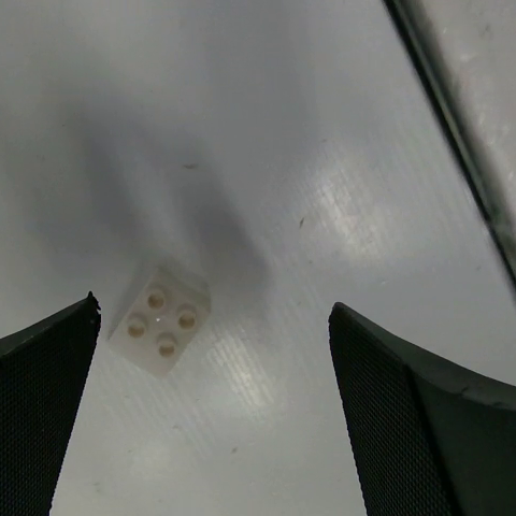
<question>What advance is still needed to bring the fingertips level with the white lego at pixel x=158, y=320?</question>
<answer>17 millimeters</answer>
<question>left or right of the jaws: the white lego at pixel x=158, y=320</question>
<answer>left</answer>
